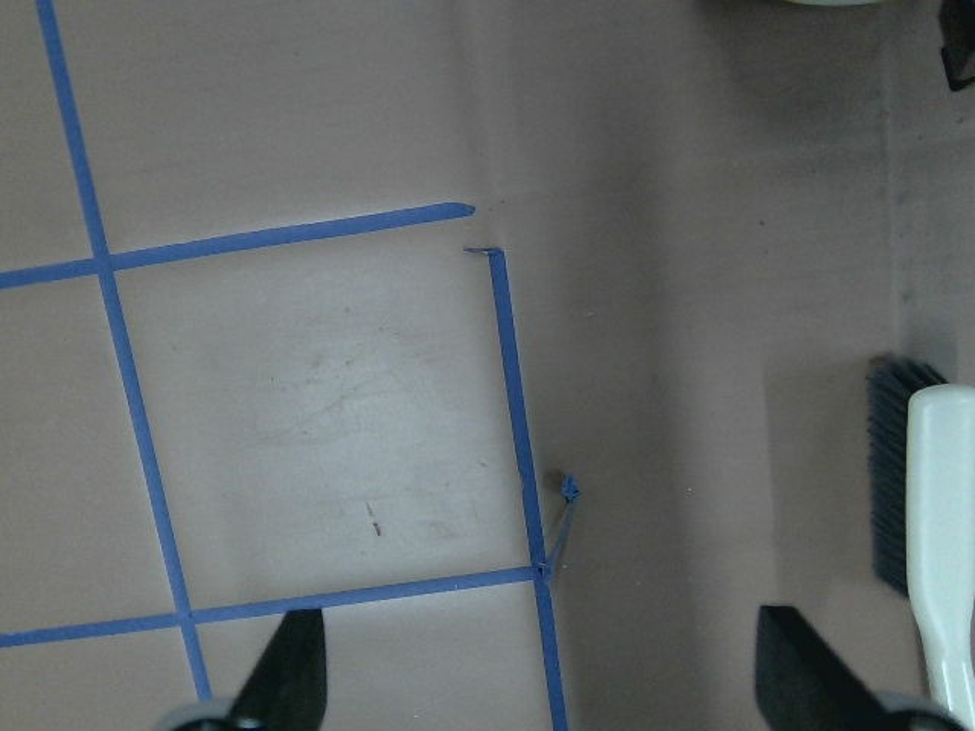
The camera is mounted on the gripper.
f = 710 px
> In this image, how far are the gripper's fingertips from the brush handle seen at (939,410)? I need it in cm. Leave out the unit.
32.6
